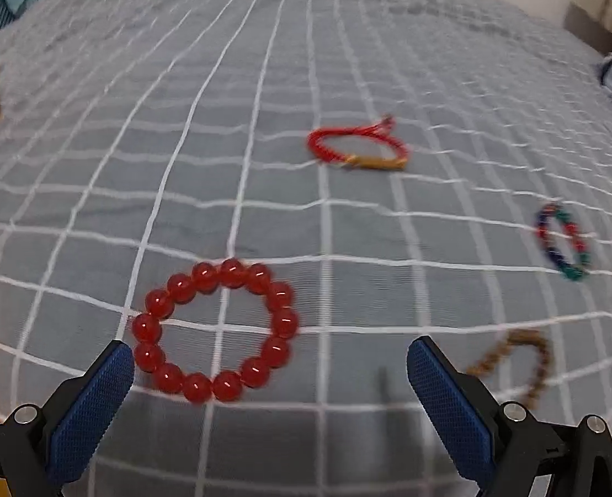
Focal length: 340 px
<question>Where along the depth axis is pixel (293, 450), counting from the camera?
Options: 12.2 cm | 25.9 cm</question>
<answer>12.2 cm</answer>
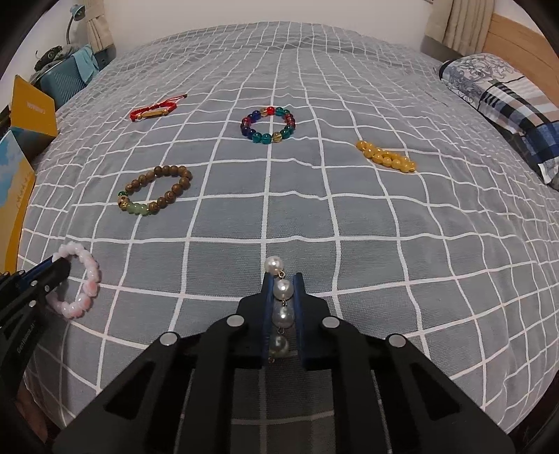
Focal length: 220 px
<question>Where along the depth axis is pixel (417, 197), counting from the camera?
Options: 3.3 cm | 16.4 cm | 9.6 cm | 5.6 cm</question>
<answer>16.4 cm</answer>
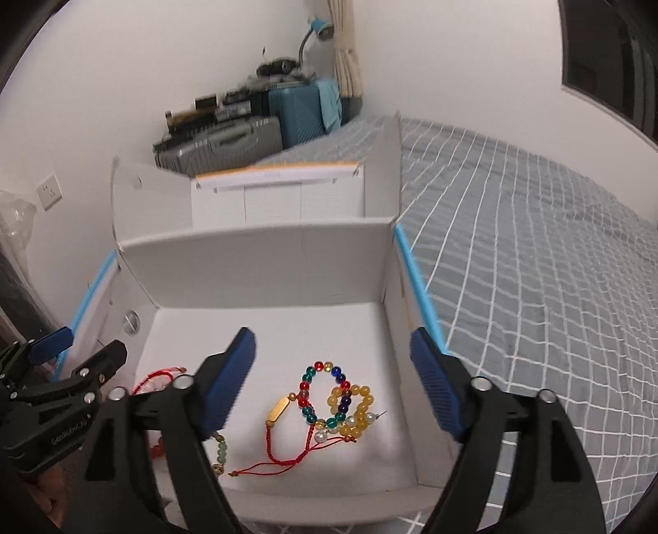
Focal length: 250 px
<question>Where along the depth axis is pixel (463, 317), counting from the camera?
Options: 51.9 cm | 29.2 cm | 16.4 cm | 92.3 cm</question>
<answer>29.2 cm</answer>
